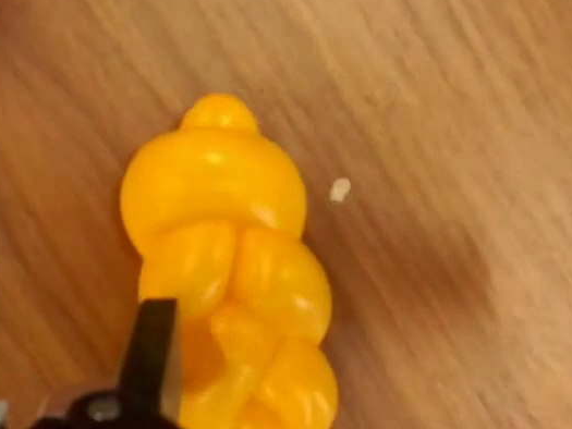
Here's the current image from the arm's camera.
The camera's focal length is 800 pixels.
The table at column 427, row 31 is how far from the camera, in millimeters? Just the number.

189

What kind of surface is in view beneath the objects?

A brown wood-grain surface

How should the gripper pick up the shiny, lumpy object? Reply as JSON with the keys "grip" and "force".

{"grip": "close the jaws across its narrower width, around the middle", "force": "gentle, since it may be soft and its smooth surface may slip"}

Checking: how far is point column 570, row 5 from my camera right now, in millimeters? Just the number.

193

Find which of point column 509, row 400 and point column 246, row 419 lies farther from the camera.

point column 509, row 400

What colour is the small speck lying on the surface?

Off-white

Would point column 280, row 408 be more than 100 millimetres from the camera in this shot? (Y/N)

Y

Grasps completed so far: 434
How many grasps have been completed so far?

434 grasps

